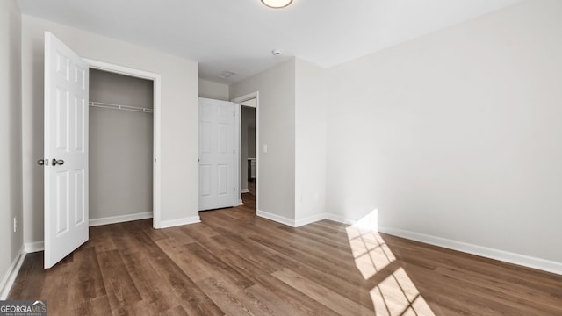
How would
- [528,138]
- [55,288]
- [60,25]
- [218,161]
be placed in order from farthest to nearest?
[218,161], [60,25], [528,138], [55,288]

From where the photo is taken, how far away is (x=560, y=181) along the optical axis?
2266mm

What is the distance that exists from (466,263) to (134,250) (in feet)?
11.3

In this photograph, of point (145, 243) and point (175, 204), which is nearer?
point (145, 243)

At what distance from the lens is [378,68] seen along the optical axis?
139 inches

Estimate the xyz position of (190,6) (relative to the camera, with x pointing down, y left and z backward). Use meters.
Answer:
(-1.52, 0.91, -2.51)

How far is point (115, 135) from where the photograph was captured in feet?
12.8

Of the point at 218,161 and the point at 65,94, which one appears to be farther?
the point at 218,161

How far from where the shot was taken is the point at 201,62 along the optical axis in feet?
13.2

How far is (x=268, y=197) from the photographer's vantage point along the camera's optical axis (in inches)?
167

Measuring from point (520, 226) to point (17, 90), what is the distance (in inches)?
202

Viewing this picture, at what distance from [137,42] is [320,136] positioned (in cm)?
297

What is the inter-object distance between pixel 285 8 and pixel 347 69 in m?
1.74

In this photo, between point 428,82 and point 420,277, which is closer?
point 420,277

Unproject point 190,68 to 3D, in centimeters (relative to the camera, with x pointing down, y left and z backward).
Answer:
(-141, 142, -391)

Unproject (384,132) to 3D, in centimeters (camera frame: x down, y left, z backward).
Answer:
(-36, -144, -349)

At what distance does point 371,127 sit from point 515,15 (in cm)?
183

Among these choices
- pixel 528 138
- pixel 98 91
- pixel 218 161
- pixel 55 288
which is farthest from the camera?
pixel 218 161

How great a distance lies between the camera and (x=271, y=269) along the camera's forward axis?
2.33 meters

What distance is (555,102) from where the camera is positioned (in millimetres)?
2297

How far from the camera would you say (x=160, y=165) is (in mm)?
3602

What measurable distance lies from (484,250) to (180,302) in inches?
118

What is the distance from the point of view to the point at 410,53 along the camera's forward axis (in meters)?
3.20
